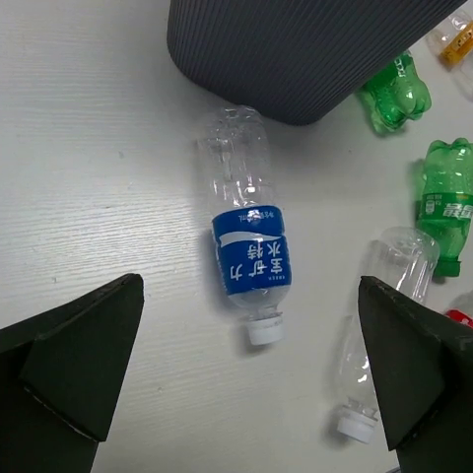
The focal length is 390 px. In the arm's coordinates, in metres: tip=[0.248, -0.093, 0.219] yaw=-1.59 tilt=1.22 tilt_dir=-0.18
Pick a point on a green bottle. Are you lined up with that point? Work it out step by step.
Green bottle: pixel (452, 165)
Going straight down, the gripper lands at: (161, 325)
Error right in the picture ≈ 0.298 m
Error up in the picture ≈ 0.184 m
Picture right, in the arm's axes = (cos(yaw), sin(yaw)) = (cos(-1.59), sin(-1.59)) = (-0.019, -1.000)
Picture up, in the arm's axes = (-sin(yaw), cos(yaw)) = (1.000, -0.019)
Move = error right × picture right + error up × picture up = 0.298 × (-0.019, -1.000) + 0.184 × (1.000, -0.019) = (0.178, -0.301) m
New position = tip + move = (0.248, -0.093) + (0.178, -0.301) = (0.426, -0.394) m
Distance to move = √(0.178² + (-0.301)²) = 0.350 m
Lined up (within 0.02 m)? 0.350 ≥ 0.02, so no
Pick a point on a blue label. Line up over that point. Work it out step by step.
Blue label: pixel (253, 256)
Going straight down, the gripper lands at: (161, 325)
Error right in the picture ≈ 0.058 m
Error up in the picture ≈ 0.051 m
Picture right, in the arm's axes = (cos(yaw), sin(yaw)) = (cos(-1.59), sin(-1.59)) = (-0.019, -1.000)
Picture up, in the arm's axes = (-sin(yaw), cos(yaw)) = (1.000, -0.019)
Move = error right × picture right + error up × picture up = 0.058 × (-0.019, -1.000) + 0.051 × (1.000, -0.019) = (0.050, -0.059) m
New position = tip + move = (0.248, -0.093) + (0.050, -0.059) = (0.298, -0.152) m
Distance to move = √(0.050² + (-0.059)²) = 0.077 m
Lined up before moving (within 0.02 m)? 0.077 ≥ 0.02, so no
